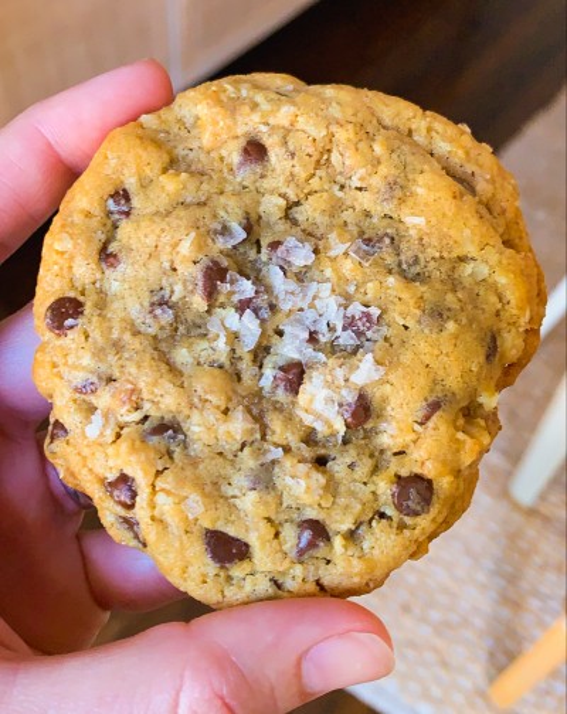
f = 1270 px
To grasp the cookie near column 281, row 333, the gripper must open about 8.1 cm.
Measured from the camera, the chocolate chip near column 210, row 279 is 21.0 cm away.
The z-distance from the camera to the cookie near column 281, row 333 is 21.3 cm.
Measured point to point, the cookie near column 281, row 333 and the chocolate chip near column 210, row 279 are 1.5 cm apart.
